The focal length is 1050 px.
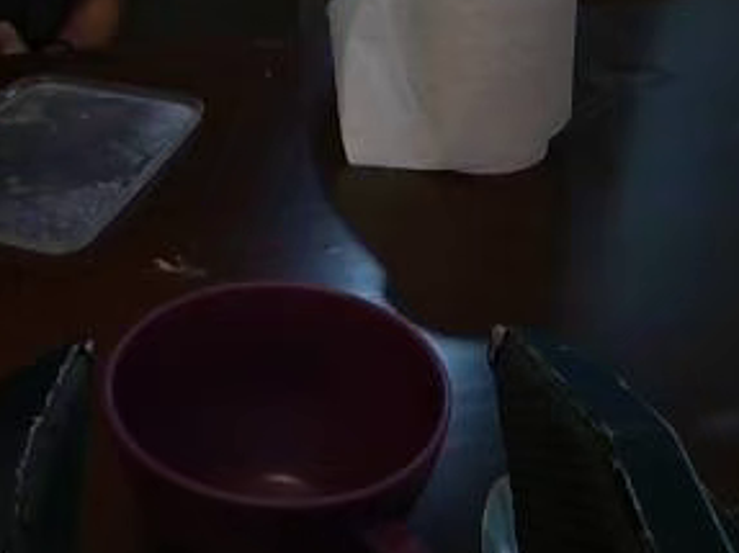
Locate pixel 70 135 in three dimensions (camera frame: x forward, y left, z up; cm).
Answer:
(53.7, 15.8, 7.5)

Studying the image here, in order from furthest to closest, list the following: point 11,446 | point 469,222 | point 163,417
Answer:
point 469,222 → point 163,417 → point 11,446

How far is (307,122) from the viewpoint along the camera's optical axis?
571mm

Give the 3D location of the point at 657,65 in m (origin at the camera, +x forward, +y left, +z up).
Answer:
(0.662, -0.172, 0.129)

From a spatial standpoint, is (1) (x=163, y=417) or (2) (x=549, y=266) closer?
(1) (x=163, y=417)

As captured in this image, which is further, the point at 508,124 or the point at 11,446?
the point at 508,124

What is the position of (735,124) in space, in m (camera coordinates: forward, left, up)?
(0.597, -0.195, 0.083)

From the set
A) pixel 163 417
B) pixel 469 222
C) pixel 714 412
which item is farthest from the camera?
pixel 469 222

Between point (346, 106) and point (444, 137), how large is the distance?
0.05 m

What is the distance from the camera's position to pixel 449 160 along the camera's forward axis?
0.53 meters

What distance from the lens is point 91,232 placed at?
0.46 meters

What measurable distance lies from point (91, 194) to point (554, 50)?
0.23 meters

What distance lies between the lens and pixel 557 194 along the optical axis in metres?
0.52

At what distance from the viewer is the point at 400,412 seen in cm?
30.6

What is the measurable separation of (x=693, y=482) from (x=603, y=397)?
0.01m

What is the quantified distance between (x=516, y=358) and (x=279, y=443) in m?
0.23

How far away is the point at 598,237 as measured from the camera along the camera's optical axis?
0.49 metres

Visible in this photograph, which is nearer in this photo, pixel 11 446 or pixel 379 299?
pixel 11 446

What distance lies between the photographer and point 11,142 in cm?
52.7

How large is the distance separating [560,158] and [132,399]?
0.32 metres

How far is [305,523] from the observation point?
25.0cm

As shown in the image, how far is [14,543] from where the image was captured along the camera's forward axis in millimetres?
72

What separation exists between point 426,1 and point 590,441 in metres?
0.43
